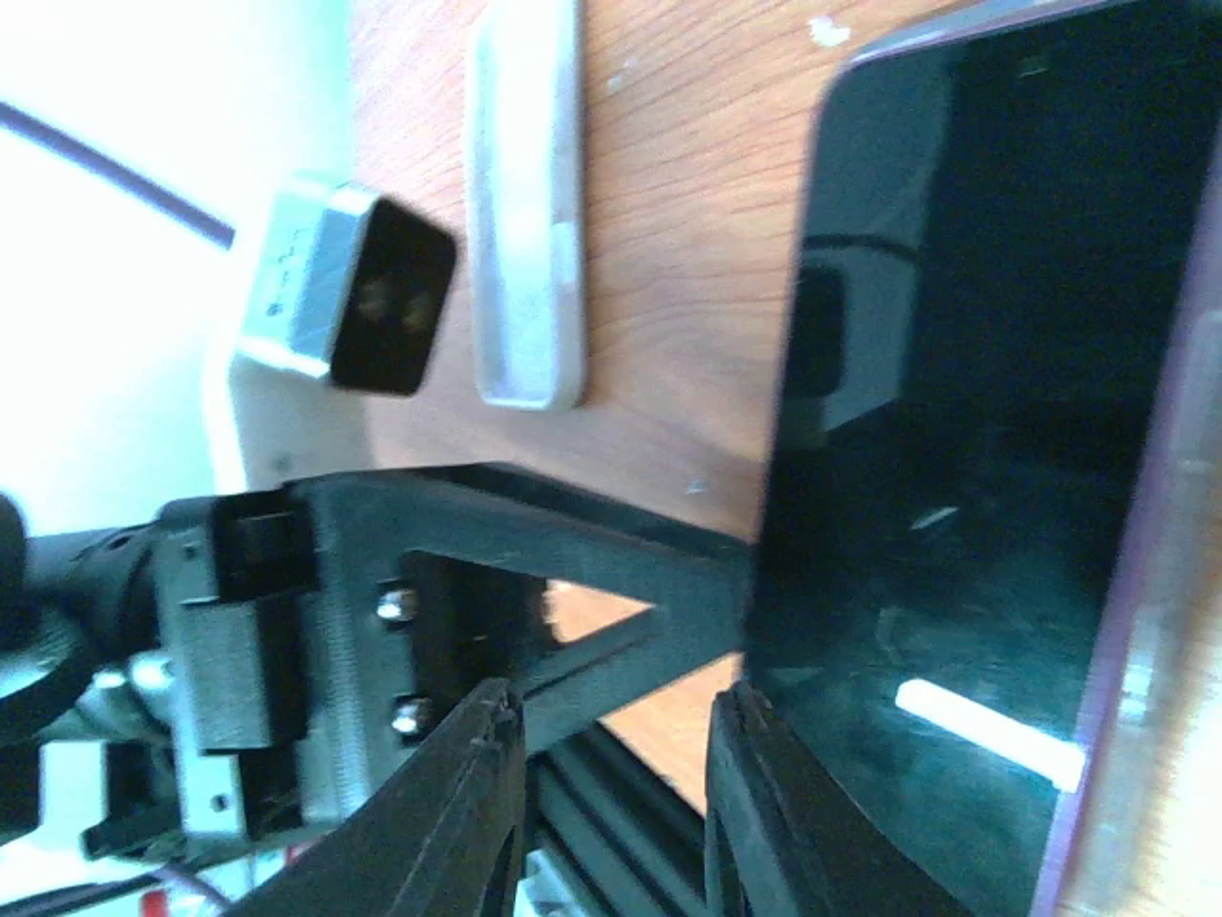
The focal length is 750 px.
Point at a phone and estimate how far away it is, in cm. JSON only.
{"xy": [999, 323], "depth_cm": 11.8}
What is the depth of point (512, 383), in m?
0.294
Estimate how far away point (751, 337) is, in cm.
18.6
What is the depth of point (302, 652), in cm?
14.4
